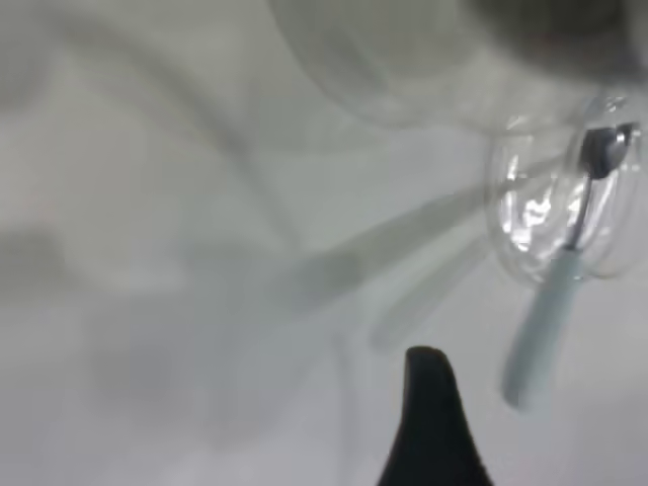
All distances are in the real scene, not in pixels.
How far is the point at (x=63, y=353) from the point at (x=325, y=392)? 7.9 centimeters
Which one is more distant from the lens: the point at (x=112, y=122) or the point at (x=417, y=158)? the point at (x=417, y=158)
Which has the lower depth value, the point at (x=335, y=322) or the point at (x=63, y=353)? the point at (x=63, y=353)
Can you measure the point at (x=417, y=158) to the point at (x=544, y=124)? 6.7 centimeters
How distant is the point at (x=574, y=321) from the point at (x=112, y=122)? 21.4 centimeters
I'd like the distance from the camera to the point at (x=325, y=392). 18.7 centimeters
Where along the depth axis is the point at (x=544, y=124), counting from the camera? 23.1 centimeters
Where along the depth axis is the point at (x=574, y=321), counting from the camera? 27.2 centimeters
